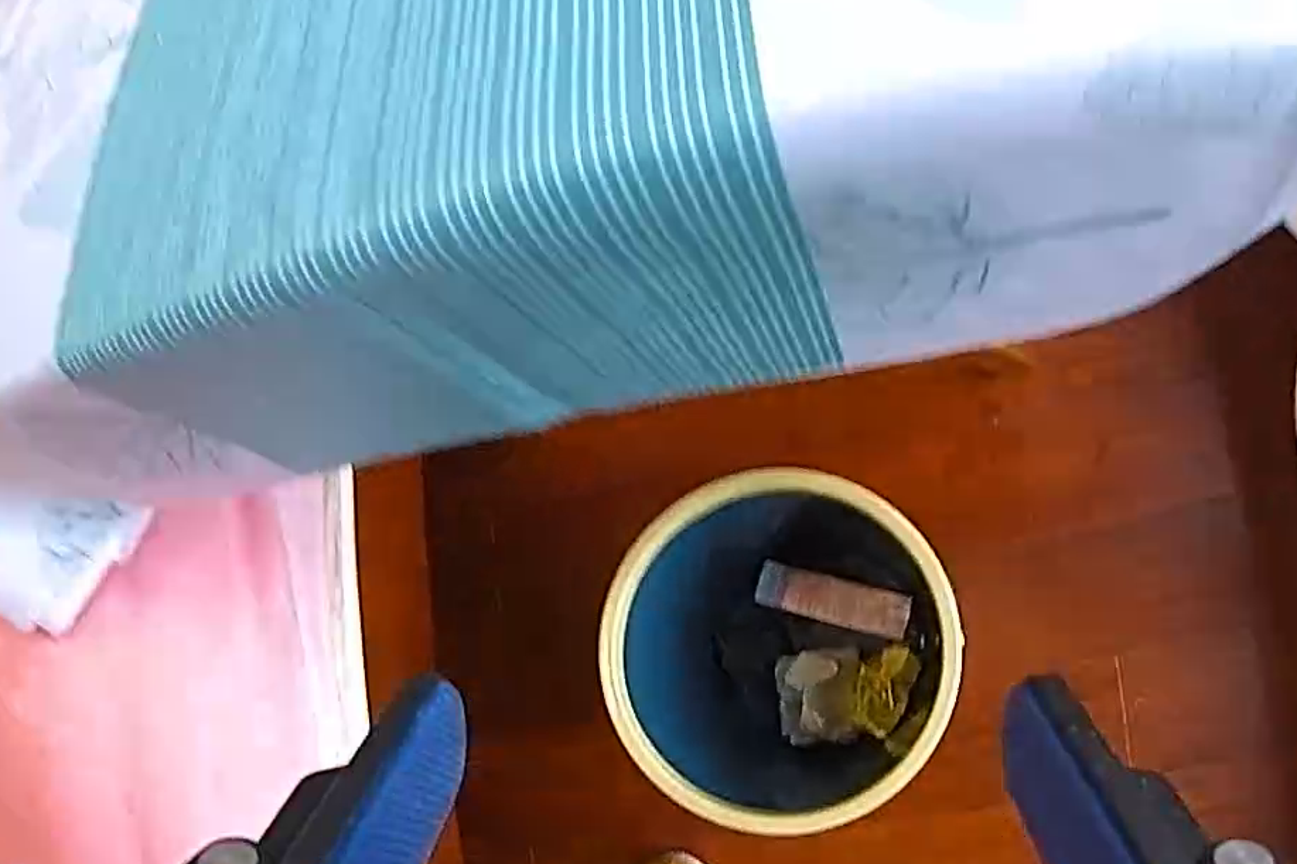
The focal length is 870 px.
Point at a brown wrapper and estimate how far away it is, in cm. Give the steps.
Location: (833, 598)
Endpoints: (759, 582), (908, 620)
Size in pixels = √((908 − 759)² + (620 − 582)²) = 154 px
Actual size ≈ 13.4 cm
Depth = focal length × actual size / size in pixels = 870 × 13.4 / 154 = 75.7 cm
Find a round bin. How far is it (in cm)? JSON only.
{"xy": [640, 726], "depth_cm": 56.7}
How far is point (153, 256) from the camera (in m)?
0.205
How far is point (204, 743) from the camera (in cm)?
41.7
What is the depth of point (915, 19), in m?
0.159
